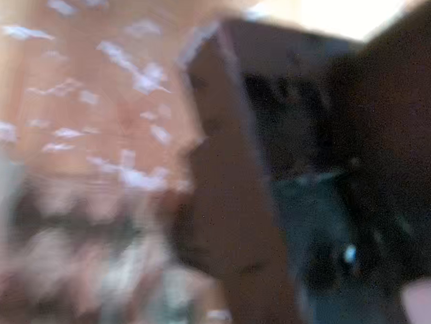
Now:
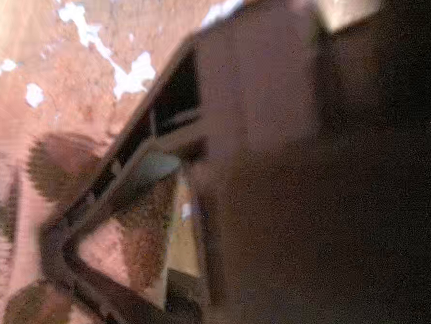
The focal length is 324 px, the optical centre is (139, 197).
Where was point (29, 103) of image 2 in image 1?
[83, 103]
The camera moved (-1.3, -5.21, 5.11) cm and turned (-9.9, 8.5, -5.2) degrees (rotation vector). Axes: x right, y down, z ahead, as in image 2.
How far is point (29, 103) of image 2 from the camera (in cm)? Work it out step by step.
In image 1: (83, 103)
Lens distortion: small, but non-square pixels can throw off triangulation
Depth: about 11.0 cm
